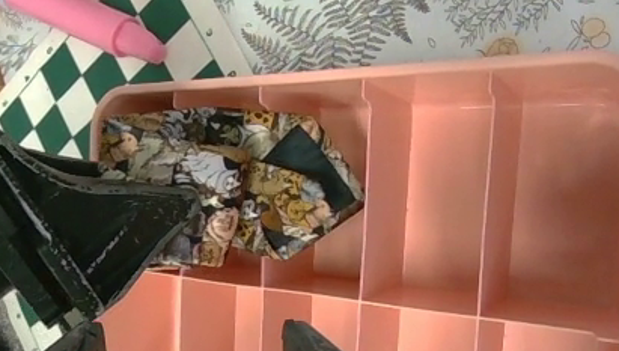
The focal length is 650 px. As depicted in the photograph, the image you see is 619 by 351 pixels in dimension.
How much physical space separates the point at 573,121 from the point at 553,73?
66mm

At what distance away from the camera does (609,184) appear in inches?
14.17

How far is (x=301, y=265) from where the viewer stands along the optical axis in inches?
16.25

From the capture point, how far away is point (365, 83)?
1.113ft

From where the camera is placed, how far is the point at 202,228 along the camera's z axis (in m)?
0.338

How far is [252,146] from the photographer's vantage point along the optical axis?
0.374 metres

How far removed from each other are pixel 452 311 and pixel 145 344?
8.89 inches

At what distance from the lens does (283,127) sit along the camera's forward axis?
0.373 m

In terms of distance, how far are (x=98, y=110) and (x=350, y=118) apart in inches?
6.26

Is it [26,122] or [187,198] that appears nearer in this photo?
[187,198]

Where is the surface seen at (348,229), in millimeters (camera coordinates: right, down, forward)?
(23, 35, 423)

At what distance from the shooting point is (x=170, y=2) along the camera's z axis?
49.2cm

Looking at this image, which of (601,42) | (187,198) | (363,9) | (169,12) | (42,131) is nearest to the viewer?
(187,198)

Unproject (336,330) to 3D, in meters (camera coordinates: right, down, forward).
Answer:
(0.017, 0.101, 0.423)

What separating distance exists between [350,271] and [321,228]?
6.6 cm

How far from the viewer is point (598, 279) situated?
1.182 ft

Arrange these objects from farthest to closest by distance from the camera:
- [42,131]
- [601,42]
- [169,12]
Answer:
[42,131]
[169,12]
[601,42]

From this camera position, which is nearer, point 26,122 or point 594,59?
point 594,59

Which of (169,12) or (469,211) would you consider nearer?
(469,211)

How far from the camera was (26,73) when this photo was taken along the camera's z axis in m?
0.566

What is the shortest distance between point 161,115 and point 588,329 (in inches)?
9.27

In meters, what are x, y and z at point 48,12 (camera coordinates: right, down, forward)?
(-0.206, -0.130, 0.507)

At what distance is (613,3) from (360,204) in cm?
15.8
